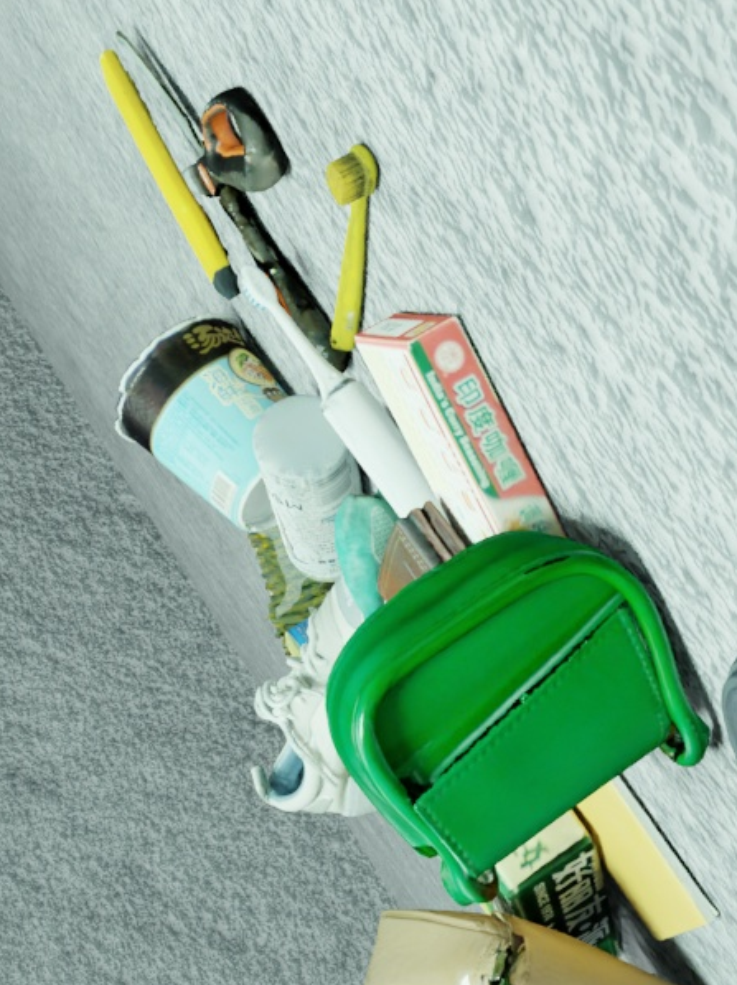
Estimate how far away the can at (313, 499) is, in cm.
94.3
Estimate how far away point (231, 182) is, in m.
0.786
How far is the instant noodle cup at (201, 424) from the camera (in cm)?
100.6
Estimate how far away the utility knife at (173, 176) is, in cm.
83.4
